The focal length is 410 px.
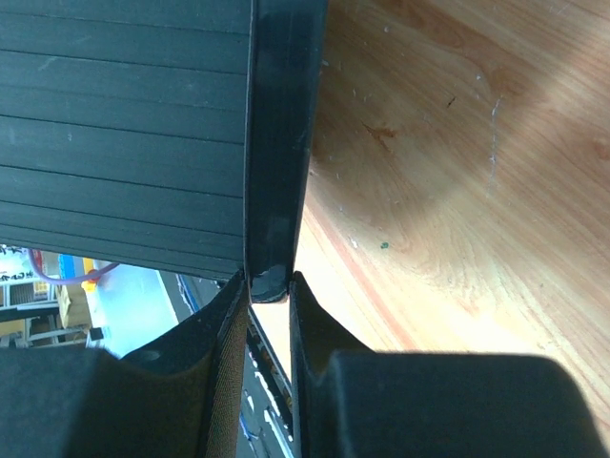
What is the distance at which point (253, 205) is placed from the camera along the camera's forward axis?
0.119 metres

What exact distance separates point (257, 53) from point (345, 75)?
0.182 metres

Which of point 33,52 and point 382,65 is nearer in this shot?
point 33,52

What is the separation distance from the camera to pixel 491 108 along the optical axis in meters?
0.196

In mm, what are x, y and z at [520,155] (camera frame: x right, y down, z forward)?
(96, -33, 186)

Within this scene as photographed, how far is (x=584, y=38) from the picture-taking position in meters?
0.165

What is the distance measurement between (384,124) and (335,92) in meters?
0.050

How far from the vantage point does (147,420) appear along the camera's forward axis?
4.7cm

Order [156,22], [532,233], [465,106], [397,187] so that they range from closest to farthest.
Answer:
[156,22] → [532,233] → [465,106] → [397,187]

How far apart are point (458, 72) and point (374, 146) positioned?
2.51 inches

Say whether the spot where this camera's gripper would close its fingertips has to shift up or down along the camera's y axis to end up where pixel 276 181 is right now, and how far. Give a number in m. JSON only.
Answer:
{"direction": "up", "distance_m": 0.032}

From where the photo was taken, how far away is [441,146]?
8.52 inches

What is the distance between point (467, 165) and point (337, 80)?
0.363 feet

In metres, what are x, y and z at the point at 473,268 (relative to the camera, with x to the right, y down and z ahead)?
(0.083, 0.020, 0.207)

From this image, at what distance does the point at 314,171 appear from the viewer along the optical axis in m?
0.296

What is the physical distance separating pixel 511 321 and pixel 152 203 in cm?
16.7

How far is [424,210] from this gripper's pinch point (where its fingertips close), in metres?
0.114

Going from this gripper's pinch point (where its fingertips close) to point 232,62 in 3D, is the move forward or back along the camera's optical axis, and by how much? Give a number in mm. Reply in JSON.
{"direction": "back", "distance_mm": 33}

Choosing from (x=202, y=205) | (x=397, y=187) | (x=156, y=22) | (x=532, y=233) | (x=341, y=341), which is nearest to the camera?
(x=341, y=341)

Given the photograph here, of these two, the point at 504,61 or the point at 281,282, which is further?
the point at 504,61

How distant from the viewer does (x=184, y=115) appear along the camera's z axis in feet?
0.412

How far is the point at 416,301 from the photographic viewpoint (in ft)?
0.768

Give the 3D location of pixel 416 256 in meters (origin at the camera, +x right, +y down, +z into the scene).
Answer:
(0.062, 0.015, 0.232)

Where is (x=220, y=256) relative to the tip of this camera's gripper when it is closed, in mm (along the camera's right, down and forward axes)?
(-19, -9, 3)

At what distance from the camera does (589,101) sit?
0.166 m

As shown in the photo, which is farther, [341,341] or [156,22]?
[156,22]

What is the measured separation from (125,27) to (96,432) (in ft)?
0.380
